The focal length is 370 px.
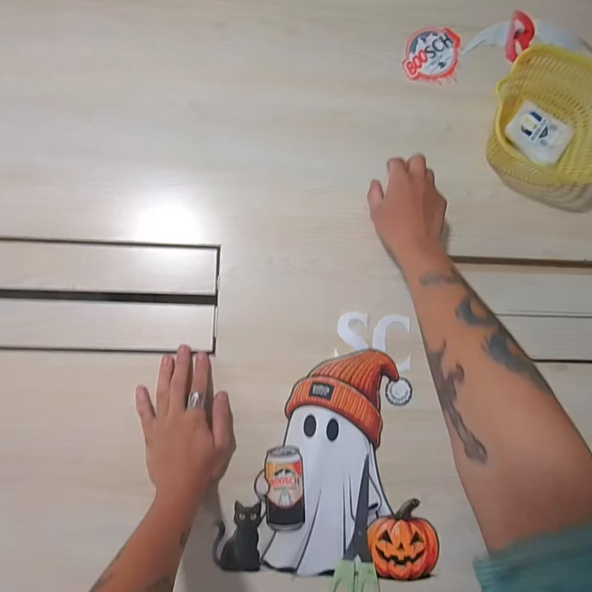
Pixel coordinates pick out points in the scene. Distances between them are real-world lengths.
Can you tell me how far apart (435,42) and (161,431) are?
0.659 meters

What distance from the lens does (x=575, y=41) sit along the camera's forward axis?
581 millimetres

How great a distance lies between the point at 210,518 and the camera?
471mm

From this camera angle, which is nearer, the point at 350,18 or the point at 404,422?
the point at 404,422

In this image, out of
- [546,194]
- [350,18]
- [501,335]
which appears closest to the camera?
[501,335]

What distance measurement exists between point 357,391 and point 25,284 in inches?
18.22

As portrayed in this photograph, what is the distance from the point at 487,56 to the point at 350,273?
392mm

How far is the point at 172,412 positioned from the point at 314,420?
180 mm

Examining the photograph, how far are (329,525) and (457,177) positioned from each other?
0.518m

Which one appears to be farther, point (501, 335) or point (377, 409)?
point (377, 409)

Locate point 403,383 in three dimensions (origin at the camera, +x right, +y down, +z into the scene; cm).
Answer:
(14.6, 11.8, 49.6)

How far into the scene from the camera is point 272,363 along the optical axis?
1.621 feet

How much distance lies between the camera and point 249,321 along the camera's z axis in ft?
1.631

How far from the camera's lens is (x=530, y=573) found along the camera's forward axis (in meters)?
0.197

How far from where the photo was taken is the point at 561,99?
1.719 feet

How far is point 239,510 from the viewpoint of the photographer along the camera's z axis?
1.540ft

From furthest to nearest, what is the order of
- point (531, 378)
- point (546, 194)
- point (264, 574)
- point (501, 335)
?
1. point (546, 194)
2. point (264, 574)
3. point (501, 335)
4. point (531, 378)

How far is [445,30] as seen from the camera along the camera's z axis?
544 millimetres

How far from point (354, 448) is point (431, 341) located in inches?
8.69

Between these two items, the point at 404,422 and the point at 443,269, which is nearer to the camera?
the point at 443,269

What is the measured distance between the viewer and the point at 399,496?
1.575 feet

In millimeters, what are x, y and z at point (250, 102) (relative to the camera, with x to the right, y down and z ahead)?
(-65, -277, 525)

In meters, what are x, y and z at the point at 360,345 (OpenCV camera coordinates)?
(0.088, 0.067, 0.496)
